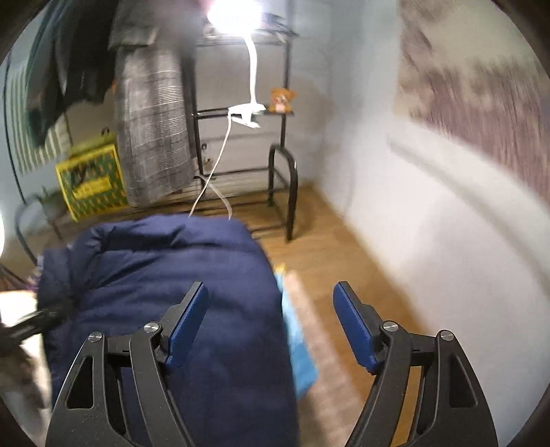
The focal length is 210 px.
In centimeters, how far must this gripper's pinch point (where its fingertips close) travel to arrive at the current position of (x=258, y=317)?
7.4

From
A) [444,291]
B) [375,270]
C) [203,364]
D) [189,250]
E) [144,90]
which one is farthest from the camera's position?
[375,270]

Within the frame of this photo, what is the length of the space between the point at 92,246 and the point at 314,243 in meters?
0.86

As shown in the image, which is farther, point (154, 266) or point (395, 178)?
point (395, 178)

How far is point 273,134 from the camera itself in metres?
1.13

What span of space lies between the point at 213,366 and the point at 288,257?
0.76 m

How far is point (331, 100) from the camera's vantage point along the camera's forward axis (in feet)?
3.38

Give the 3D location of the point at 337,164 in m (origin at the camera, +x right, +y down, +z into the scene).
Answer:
(0.381, -0.370, 1.134)

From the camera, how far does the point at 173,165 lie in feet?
2.06

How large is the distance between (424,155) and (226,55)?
0.99 meters

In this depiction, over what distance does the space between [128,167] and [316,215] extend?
917mm

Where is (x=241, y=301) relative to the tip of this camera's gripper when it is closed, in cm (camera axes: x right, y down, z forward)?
(-2.9, 3.4, 6.4)

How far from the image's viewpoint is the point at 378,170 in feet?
2.63

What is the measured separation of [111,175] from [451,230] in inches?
47.06

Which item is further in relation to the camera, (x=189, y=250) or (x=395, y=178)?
(x=395, y=178)

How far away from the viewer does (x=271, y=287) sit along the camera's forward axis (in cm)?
22.6

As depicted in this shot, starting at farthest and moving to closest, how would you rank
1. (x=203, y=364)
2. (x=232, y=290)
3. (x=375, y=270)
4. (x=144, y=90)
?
1. (x=375, y=270)
2. (x=144, y=90)
3. (x=232, y=290)
4. (x=203, y=364)

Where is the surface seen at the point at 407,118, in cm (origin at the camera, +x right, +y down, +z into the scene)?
(48.7, -39.5, 56.1)

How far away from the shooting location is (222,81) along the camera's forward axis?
0.86 metres

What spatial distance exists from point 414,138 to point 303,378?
763mm

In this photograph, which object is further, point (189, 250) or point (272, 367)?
point (189, 250)

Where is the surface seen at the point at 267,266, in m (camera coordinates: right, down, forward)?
(-0.004, 0.046, 0.255)

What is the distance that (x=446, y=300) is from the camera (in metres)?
0.49

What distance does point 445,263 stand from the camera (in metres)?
0.50

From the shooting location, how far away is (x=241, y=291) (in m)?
0.20

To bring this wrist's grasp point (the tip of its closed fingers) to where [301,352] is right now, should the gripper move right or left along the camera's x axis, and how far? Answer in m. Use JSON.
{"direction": "right", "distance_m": 0.032}

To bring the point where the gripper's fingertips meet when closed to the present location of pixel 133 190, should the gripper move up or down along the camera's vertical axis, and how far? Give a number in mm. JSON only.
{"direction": "up", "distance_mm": 154}
